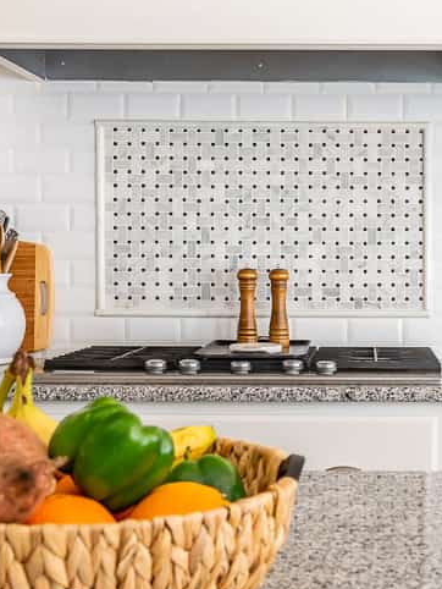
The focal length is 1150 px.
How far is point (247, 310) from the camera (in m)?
3.07
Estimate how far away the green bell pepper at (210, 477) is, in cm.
96.4
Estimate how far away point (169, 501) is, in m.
0.89
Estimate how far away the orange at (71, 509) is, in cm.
86.2
